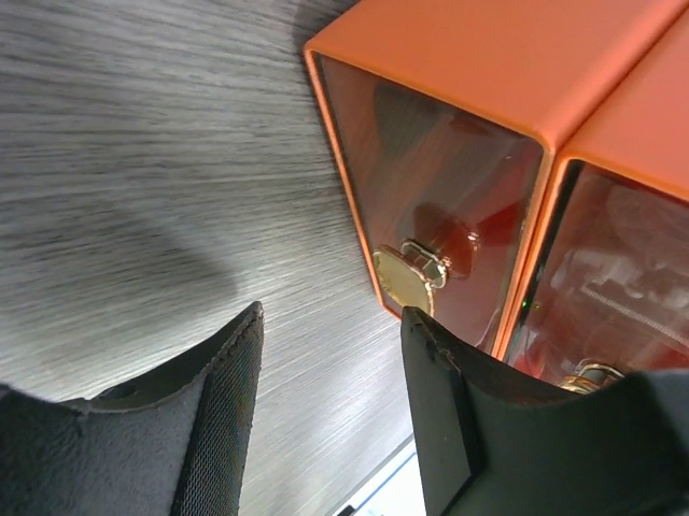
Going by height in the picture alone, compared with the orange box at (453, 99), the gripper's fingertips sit lower.
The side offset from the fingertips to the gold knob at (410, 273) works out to 1 inch to the right.
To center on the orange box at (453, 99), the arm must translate right.
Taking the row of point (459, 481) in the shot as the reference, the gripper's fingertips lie above it.
